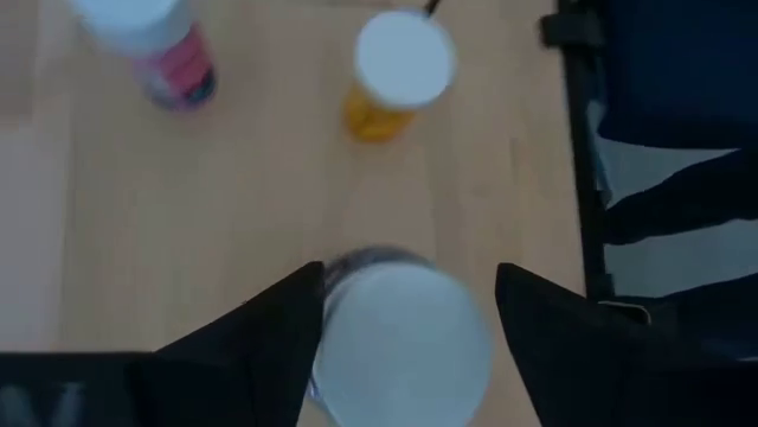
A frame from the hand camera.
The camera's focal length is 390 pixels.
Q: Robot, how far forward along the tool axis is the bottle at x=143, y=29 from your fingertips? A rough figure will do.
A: approx. 6 cm
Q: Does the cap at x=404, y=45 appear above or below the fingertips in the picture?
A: above
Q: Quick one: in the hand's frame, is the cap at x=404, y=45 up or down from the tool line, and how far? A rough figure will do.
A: up: 7 cm
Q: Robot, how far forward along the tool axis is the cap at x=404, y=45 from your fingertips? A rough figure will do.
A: approx. 9 cm
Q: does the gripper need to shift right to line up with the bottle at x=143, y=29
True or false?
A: false
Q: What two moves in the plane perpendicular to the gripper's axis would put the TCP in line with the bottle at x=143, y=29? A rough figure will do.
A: left: 10 cm, then up: 7 cm
